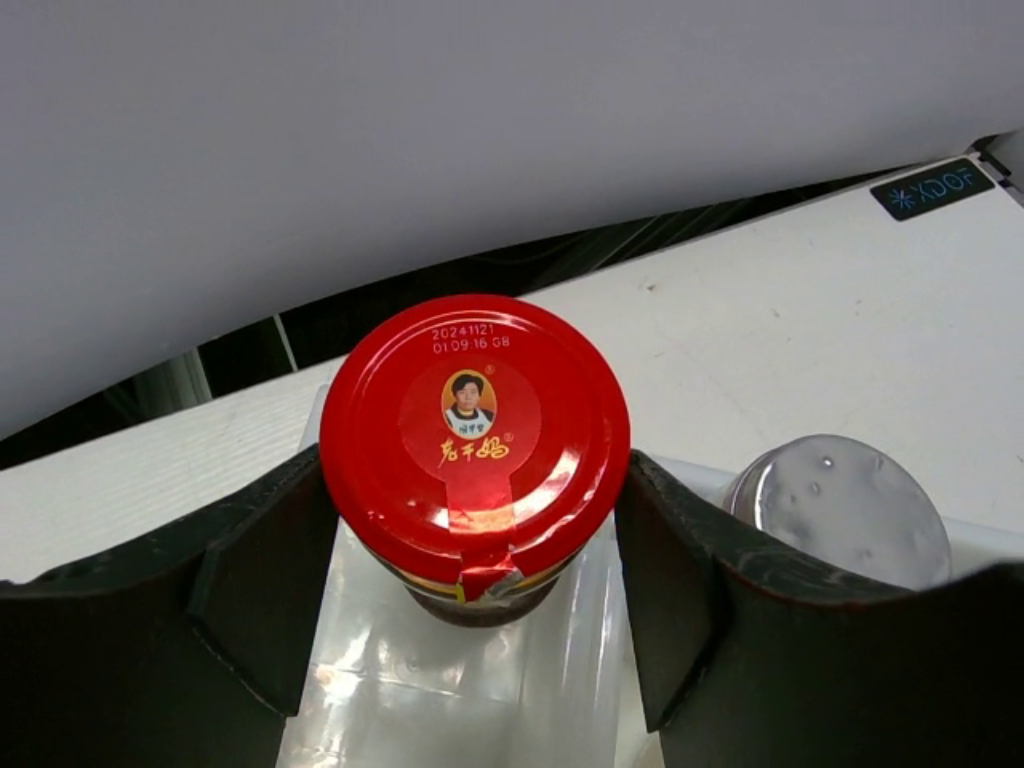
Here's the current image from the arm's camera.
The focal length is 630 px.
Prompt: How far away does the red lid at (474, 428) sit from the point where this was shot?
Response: 0.121 m

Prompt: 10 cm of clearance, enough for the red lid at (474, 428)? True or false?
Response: true

